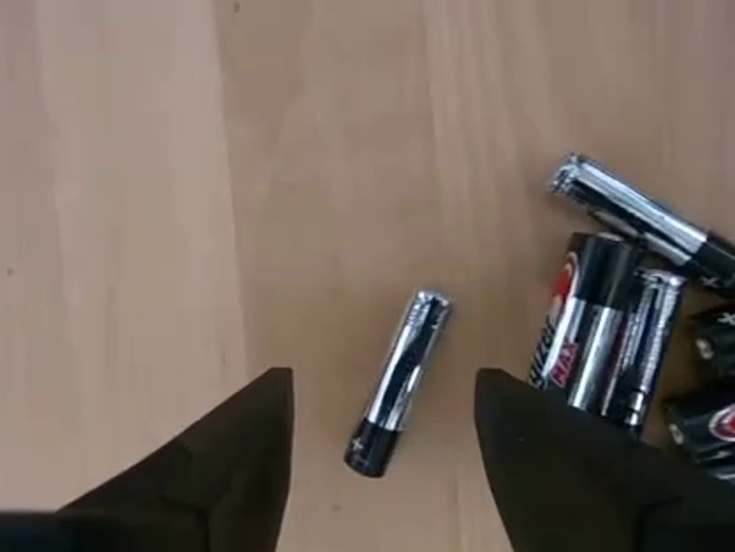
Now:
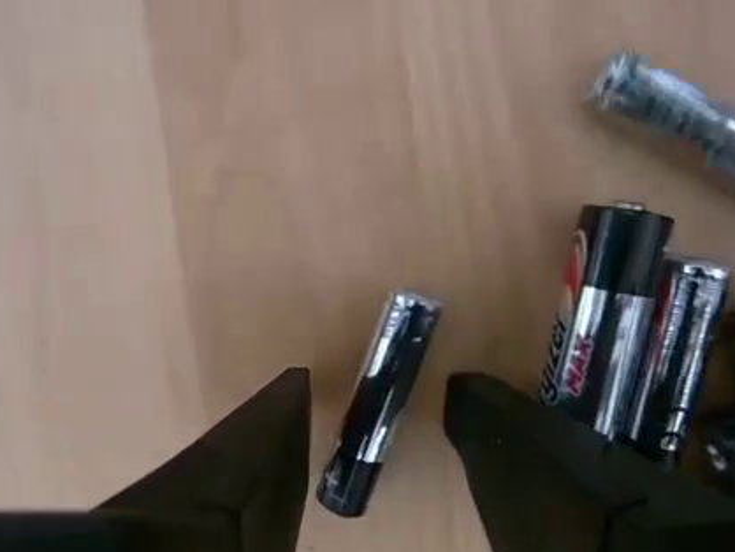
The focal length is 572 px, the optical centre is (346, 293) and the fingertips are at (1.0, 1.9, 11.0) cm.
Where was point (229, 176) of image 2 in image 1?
[282, 190]
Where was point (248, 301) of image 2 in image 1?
[298, 294]
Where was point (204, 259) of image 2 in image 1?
[256, 258]
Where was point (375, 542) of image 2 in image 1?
[392, 500]
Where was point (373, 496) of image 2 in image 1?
[392, 460]
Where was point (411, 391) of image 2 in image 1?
[427, 370]
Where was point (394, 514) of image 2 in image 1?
[409, 476]
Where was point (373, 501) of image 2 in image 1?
[391, 465]
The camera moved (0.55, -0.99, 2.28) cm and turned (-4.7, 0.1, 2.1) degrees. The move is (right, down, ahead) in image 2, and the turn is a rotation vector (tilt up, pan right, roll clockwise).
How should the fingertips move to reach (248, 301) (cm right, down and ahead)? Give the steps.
Same point in image 1: (298, 294)
Lens distortion: small
Corrected for the turn = (298, 294) rotated by (4.7, -0.1, -2.1) degrees = (296, 249)
Disparity in y = 249 - 301 = -52 px
Pixels from centre = 249 - 293 = -44 px
Depth = (focal length · move down - pixels from centre · move ahead) / disparity = (572 · (-0.99) - (-44) · 2.28) / (-52) = (-566.28 - (-100.32)) / (-52) = -465.96 / (-52) = 9.0 cm
Right of the camera = (x - centre x) · depth / focal length = (248 - 346) · 9.0 / 572 = -1.5 cm
Down from the camera = (y - centre y) · depth / focal length = (301 - 293) · 9.0 / 572 = 0.1 cm
From the fingertips = (right, down, depth) - fingertips = (-1.5, 0.1, 9.0) - (1.0, 1.9, 11.0) = (-2.5, -1.8, -2.0) cm
Between the fingers? no
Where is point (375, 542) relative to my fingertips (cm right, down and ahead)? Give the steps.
Same point in image 1: (392, 500)
Lens distortion: small
Corrected for the turn = (392, 500) rotated by (4.7, -0.1, -2.1) degrees = (396, 447)
Disparity in y = 447 - 542 = -95 px
Pixels from centre = 447 - 293 = 154 px
Depth = (focal length · move down - pixels from centre · move ahead) / disparity = (572 · (-0.99) - 154 · 2.28) / (-95) = (-566.28 - 351.12) / (-95) = -917.4 / (-95) = 9.7 cm
Right of the camera = (x - centre x) · depth / focal length = (375 - 346) · 9.7 / 572 = 0.5 cm
Down from the camera = (y - centre y) · depth / focal length = (542 - 293) · 9.7 / 572 = 4.2 cm
From the fingertips = (right, down, depth) - fingertips = (0.5, 4.2, 9.7) - (1.0, 1.9, 11.0) = (-0.5, 2.3, -1.3) cm
Between the fingers? maybe
